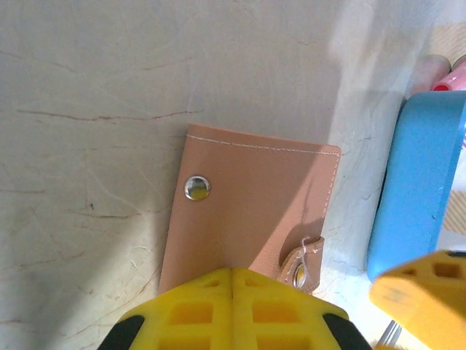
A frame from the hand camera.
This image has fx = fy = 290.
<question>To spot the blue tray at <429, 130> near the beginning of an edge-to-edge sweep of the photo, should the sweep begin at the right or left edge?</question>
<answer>Right.</answer>
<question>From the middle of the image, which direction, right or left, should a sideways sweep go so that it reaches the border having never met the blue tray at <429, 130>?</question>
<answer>Left.</answer>
